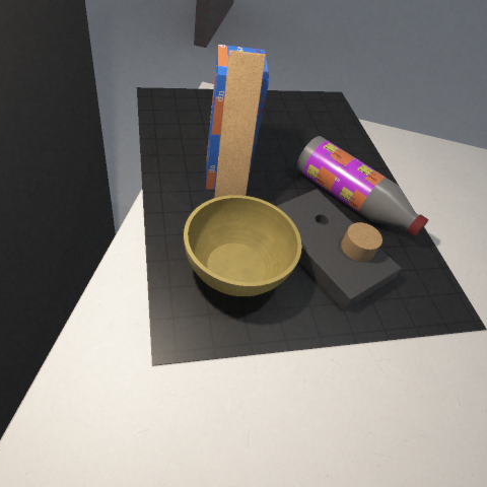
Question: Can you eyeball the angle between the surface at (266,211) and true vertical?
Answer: Roughly 9 degrees.

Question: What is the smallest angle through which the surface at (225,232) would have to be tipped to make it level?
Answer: Roughly 52 degrees.

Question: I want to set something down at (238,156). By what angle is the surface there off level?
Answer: Roughly 71 degrees.

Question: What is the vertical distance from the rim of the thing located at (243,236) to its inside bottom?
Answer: Roughly 0.06 m.

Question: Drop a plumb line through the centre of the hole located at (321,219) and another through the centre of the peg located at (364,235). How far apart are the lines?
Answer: Roughly 0.06 m.

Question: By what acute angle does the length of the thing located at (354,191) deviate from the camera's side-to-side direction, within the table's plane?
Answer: Roughly 44 degrees.

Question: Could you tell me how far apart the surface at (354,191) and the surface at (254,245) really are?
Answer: Roughly 0.17 m.

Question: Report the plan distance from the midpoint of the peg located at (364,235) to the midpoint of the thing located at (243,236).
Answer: Roughly 0.16 m.

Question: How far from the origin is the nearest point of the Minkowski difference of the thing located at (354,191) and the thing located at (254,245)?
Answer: Roughly 0.13 m.

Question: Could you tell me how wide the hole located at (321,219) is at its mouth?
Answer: Roughly 0.02 m.

